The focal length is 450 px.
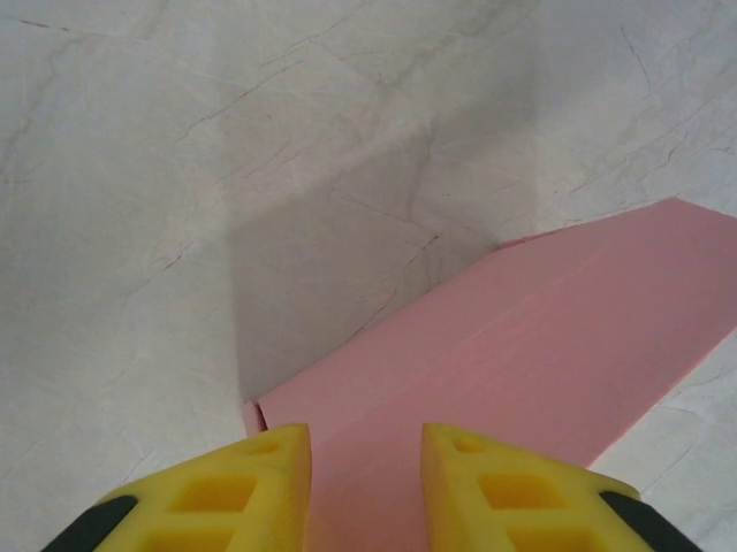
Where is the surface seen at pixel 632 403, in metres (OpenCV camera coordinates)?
(0.066, 0.031, 0.110)

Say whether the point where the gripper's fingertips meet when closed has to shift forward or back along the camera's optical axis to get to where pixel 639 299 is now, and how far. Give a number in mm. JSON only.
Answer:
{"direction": "forward", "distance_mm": 32}

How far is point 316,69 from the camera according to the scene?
22.3 centimetres

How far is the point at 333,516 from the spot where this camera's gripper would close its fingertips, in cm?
1.7

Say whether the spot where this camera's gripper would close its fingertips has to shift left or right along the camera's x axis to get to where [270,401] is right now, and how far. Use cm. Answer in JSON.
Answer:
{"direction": "left", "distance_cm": 3.9}

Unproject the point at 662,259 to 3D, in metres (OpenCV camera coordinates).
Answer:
(0.088, -0.005, 0.132)

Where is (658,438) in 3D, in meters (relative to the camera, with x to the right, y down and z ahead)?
(0.172, 0.094, 0.260)

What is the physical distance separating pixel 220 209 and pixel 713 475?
0.319 meters

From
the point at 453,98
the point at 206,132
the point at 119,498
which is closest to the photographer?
the point at 119,498

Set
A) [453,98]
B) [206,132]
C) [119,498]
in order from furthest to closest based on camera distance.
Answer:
1. [453,98]
2. [206,132]
3. [119,498]

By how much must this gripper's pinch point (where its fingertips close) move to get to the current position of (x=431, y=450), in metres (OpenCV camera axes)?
(0.012, -0.004, -0.011)

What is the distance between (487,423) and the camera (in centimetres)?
10.8

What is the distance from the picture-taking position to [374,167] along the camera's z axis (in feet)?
0.743

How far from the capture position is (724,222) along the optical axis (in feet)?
0.435

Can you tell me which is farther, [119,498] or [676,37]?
[676,37]

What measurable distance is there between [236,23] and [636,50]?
0.244m

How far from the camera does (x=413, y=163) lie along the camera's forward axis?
233mm

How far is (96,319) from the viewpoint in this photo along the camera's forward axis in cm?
18.6

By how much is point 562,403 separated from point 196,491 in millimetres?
86

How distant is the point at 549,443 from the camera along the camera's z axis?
0.106 metres

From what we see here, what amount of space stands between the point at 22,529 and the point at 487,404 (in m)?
0.185

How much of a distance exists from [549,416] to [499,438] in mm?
14

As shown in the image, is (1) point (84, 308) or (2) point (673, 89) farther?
(2) point (673, 89)

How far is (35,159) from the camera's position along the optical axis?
0.185m

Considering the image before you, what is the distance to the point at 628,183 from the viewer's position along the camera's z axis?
271 mm

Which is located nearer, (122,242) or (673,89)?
(122,242)

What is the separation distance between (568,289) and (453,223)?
0.110m
